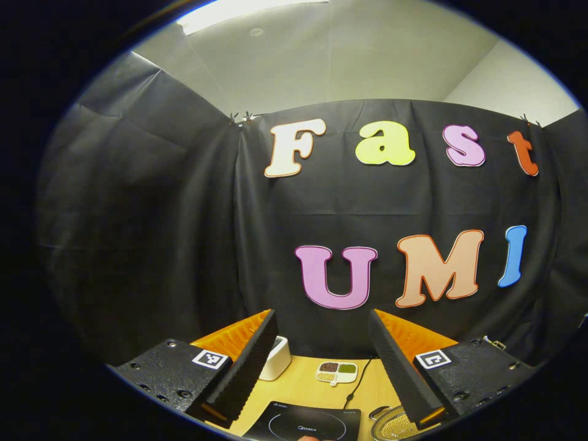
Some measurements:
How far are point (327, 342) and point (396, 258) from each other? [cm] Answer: About 48.9 cm
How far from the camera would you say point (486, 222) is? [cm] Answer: About 44.3 cm
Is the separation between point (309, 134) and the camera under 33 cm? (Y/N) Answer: N
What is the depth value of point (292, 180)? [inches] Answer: About 28.9 in
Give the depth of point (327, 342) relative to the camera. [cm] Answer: About 65.8 cm
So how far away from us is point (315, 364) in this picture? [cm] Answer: About 61.3 cm
